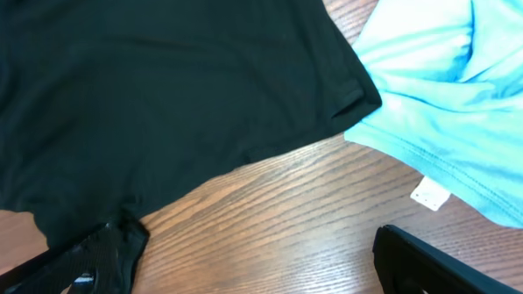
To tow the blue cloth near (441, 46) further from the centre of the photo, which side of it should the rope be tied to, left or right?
right

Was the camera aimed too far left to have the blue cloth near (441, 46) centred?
yes

